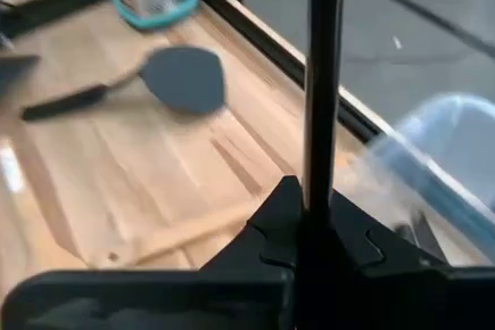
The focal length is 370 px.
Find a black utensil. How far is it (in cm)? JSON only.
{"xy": [180, 72], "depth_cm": 50.2}
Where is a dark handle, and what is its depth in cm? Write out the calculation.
Location: (76, 101)
Edges: (23, 118), (108, 90)
Size in the image = sqrt((108 - 23)^2 + (118 - 90)^2) = 89 px
Actual size ≈ 12.1 cm
Depth = focal length * actual size / size in the image = 370 * 12.1 / 89 = 50.3 cm
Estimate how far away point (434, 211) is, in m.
0.372
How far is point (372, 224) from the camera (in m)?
0.074
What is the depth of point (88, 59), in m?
0.575
